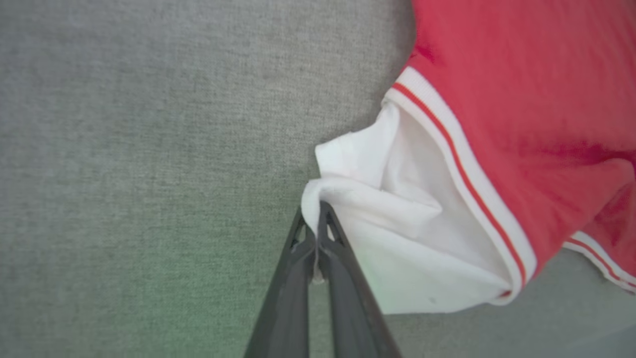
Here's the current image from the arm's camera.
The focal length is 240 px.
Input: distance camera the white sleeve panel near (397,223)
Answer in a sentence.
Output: The z-distance from the camera to the white sleeve panel near (397,223) is 10.5 centimetres.
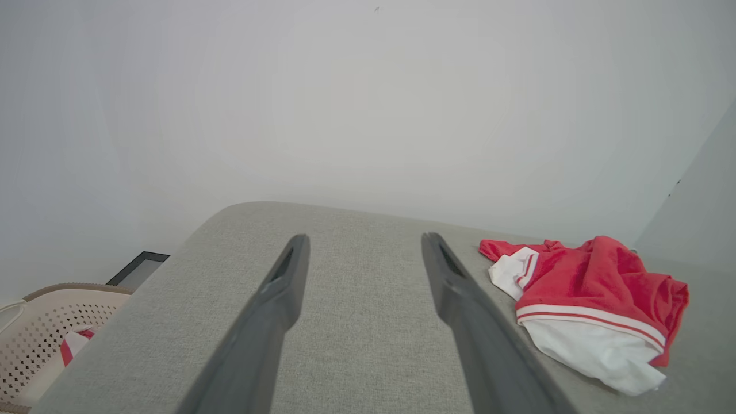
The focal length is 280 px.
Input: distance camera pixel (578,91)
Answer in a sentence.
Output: The z-distance from the camera to pixel (578,91) is 56.5 centimetres.
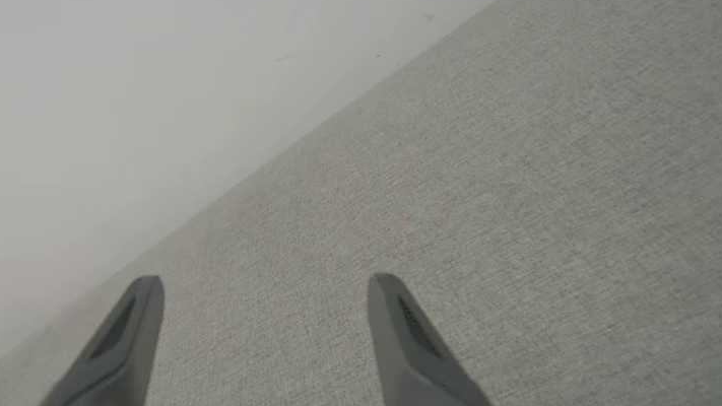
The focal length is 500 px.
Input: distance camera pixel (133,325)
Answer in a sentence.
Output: The z-distance from the camera to pixel (133,325) is 8.4 centimetres.
